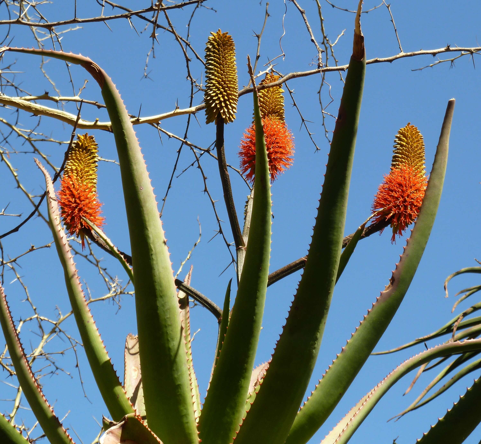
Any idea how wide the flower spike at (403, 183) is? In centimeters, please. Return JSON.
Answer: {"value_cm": 7.2}
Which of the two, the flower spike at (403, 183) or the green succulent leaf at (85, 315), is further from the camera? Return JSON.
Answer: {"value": "flower spike"}
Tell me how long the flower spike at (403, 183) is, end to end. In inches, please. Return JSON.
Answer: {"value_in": 8.0}
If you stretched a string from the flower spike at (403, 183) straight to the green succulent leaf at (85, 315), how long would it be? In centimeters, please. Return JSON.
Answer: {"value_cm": 57.2}
